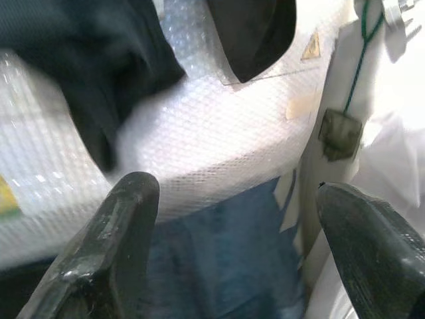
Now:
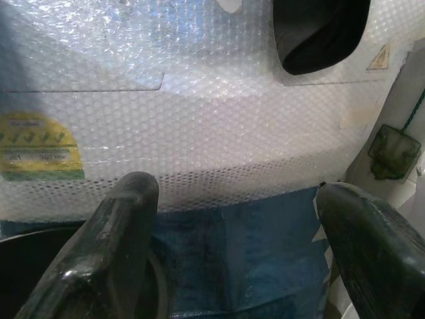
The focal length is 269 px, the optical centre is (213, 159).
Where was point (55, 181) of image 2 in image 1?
out of view
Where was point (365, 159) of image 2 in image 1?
[316, 144]
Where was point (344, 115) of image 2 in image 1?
[288, 106]
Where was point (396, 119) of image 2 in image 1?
[337, 102]
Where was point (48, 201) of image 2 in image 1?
out of view
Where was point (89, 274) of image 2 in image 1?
on the gripper
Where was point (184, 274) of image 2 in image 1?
[157, 293]
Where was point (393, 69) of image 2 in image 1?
[325, 56]
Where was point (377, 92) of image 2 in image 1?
[314, 79]
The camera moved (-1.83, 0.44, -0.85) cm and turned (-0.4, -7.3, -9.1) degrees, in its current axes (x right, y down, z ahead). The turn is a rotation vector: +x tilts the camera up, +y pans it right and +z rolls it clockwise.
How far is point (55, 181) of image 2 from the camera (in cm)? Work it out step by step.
In image 1: out of view, so can't triangulate
Estimated depth ≈ 30.7 cm
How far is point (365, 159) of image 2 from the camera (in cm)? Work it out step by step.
In image 1: (316, 144)
Lens distortion: small
Without the rotation = (316, 144) rotated by (0.4, 7.3, 9.1) degrees = (359, 161)
Parallax in x = 359 - 365 = -6 px, too small to triangulate
Estimated depth ≈ 56.1 cm
